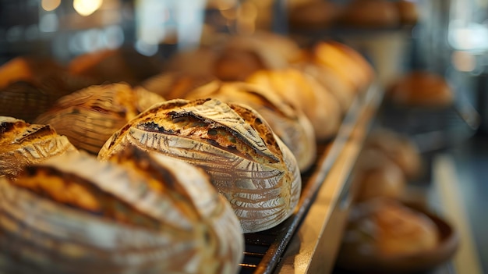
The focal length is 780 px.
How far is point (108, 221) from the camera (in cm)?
65.4
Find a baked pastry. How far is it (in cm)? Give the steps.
Position in the image: (221, 154)
Edges: (142, 113), (299, 194)
Size in the image = sqrt((299 - 142)^2 + (194 - 113)^2) = 177 px
Actual size: about 20.0 cm
Depth = focal length * actual size / size in the image = 780 * 20.0 / 177 = 88.1 cm
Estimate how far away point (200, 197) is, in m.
0.711
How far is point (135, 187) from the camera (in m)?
0.685
